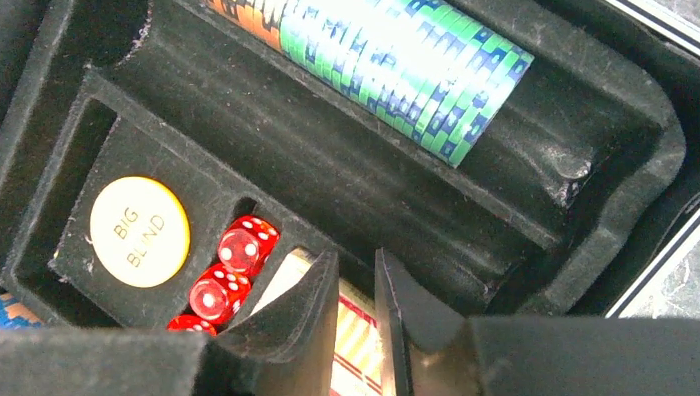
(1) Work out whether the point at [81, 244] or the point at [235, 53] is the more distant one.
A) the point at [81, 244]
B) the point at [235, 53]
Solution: A
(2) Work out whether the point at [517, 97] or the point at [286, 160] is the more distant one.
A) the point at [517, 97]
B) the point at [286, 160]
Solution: B
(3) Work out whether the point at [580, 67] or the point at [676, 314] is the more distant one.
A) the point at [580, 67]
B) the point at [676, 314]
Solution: B
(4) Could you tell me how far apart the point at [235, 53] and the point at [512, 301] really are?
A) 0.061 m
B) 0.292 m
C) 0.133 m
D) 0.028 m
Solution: C
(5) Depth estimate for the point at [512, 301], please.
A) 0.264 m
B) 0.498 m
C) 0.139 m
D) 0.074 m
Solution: C
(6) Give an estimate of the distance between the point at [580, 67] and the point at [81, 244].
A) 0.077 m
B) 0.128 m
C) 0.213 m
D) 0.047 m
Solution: C
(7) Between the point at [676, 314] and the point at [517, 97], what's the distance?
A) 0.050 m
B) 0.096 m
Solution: B
